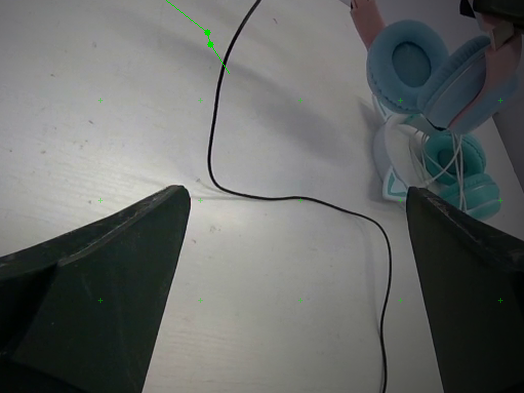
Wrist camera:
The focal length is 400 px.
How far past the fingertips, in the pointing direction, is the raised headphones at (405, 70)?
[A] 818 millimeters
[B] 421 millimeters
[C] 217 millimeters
[C] 217 millimeters
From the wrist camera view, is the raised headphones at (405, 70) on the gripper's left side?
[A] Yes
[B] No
[B] No
